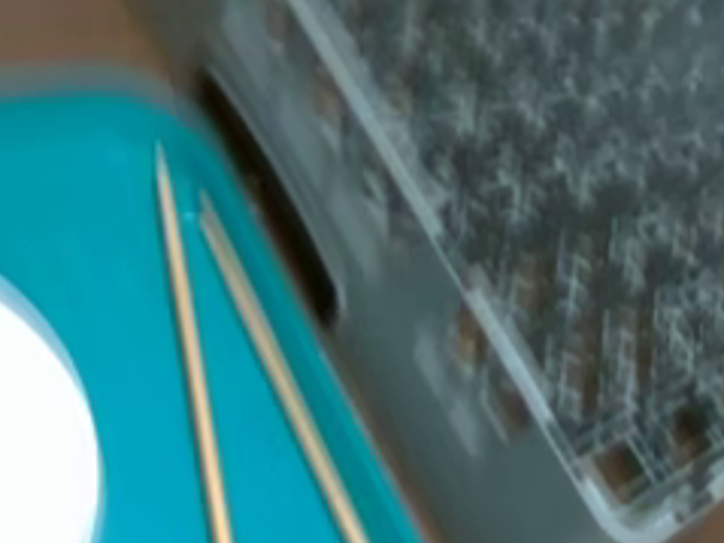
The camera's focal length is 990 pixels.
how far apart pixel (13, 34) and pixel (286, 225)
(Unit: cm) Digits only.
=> 15.4
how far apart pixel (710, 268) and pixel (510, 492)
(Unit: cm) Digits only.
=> 28.2
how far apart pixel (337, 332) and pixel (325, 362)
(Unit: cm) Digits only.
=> 2.2
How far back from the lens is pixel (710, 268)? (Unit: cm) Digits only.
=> 63.4
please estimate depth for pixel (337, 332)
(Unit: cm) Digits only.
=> 49.8
